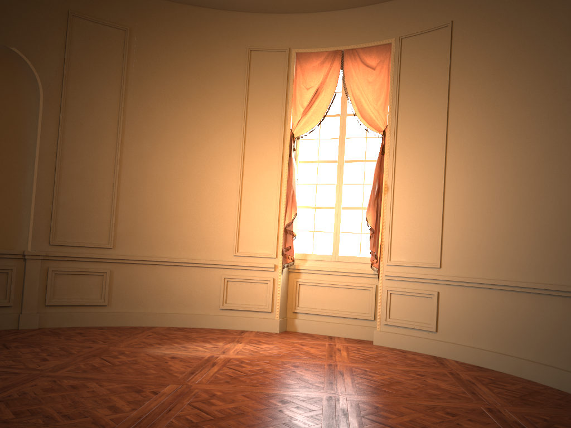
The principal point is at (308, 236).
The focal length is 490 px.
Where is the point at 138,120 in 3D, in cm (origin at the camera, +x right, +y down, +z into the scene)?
(-218, -149, 634)

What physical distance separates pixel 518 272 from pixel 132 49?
17.4ft

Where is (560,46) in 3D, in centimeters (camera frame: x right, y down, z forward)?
(230, -173, 450)

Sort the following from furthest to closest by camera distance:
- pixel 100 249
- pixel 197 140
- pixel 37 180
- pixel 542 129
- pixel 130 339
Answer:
pixel 197 140 > pixel 100 249 > pixel 37 180 > pixel 130 339 > pixel 542 129

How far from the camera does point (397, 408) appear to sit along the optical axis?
3381mm

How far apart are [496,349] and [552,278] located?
37.4 inches

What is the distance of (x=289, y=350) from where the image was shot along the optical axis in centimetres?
525

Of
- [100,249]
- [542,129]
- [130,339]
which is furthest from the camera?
[100,249]

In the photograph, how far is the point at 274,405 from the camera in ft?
10.8

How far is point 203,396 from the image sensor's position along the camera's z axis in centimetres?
340

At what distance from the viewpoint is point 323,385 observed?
12.8 feet

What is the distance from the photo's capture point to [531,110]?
4.76 metres

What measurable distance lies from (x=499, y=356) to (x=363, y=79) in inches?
146

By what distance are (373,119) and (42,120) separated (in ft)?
12.9

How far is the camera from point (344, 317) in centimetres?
641

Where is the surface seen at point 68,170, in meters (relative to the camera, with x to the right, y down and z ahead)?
(-2.88, -0.79, 5.93)

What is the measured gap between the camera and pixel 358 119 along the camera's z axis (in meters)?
6.31

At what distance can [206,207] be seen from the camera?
6541 mm

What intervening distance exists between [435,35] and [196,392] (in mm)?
4719

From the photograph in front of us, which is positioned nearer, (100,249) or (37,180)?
(37,180)

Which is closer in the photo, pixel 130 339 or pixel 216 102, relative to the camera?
pixel 130 339

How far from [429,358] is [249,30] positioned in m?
4.79

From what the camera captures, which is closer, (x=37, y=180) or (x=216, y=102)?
(x=37, y=180)
